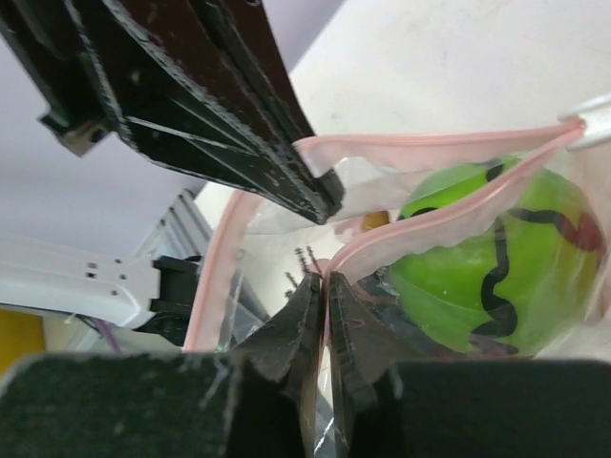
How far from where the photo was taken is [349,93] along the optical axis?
1.900ft

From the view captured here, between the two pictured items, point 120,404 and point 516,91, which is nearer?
point 120,404

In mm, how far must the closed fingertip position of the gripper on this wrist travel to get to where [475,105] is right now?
381

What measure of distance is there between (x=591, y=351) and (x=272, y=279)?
36.3 centimetres

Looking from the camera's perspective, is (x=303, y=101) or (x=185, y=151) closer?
(x=185, y=151)

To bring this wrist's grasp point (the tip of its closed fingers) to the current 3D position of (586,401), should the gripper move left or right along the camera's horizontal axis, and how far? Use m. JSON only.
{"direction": "right", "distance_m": 0.016}

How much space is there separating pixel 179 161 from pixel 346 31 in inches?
22.29

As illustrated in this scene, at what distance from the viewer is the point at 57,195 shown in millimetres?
680

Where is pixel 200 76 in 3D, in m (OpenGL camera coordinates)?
(-0.031, 0.044, -0.118)

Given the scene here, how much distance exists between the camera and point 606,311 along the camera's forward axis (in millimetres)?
307

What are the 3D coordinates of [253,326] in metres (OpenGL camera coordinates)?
(-0.069, -0.125, -0.530)

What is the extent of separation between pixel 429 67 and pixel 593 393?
0.540m

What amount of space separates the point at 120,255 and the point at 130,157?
0.669ft

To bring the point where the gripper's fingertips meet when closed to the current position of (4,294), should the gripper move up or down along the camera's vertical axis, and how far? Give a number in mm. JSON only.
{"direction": "down", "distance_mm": 42}

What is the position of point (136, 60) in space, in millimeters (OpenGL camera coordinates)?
(-53, 53, -131)

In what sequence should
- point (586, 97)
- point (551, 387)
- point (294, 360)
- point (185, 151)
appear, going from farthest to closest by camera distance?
point (586, 97)
point (185, 151)
point (294, 360)
point (551, 387)

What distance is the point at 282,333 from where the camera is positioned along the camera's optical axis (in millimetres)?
89

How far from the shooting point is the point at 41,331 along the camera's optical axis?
2.662 meters

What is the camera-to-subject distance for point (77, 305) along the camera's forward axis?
1.412 feet

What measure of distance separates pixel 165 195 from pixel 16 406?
0.779 meters

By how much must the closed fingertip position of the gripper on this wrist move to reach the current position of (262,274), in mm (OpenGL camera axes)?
(-66, -44, -415)

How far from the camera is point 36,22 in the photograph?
110 millimetres

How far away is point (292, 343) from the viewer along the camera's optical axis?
0.083 m

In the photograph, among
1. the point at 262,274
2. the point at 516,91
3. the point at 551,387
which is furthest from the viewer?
the point at 262,274

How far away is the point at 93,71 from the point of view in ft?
0.423

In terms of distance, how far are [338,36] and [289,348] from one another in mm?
656

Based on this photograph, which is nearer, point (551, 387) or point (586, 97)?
point (551, 387)
